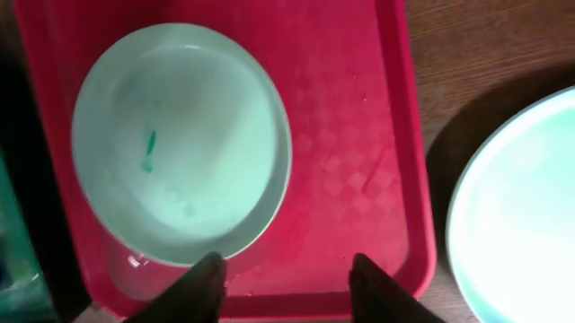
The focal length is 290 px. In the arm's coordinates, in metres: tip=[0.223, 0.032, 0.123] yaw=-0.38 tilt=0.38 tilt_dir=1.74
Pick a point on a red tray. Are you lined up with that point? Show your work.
Red tray: at (349, 161)
Where the gripper would land: (320, 187)
Offset right in the image ≈ 0.022 m
Offset up in the image ≈ 0.021 m
Image right, in the arm's axes = (cos(yaw), sin(yaw)) = (cos(-0.38), sin(-0.38)) = (0.929, -0.371)
Image up, in the arm's axes = (-sin(yaw), cos(yaw)) = (0.371, 0.929)
Move = offset right × image right + offset up × image up = 0.022 × (0.929, -0.371) + 0.021 × (0.371, 0.929) = (0.028, 0.011) m
Goal = tip + move = (0.223, 0.032) + (0.028, 0.011) = (0.251, 0.043) m
Distance to move = √(0.028² + 0.011²) = 0.030 m
Lined up (within 0.02 m)? 0.030 ≥ 0.02, so no
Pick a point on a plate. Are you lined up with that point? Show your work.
Plate: at (180, 143)
Where the gripper would land: (320, 187)
Offset right in the image ≈ -0.117 m
Offset up in the image ≈ 0.032 m
Image right, in the arm's axes = (cos(yaw), sin(yaw)) = (cos(-0.38), sin(-0.38)) = (0.929, -0.371)
Image up, in the arm's axes = (-sin(yaw), cos(yaw)) = (0.371, 0.929)
Move = offset right × image right + offset up × image up = -0.117 × (0.929, -0.371) + 0.032 × (0.371, 0.929) = (-0.097, 0.073) m
Goal = tip + move = (0.223, 0.032) + (-0.097, 0.073) = (0.126, 0.105) m
Distance to move = √((-0.097)² + 0.073²) = 0.121 m
Lined up (within 0.02 m)? 0.121 ≥ 0.02, so no
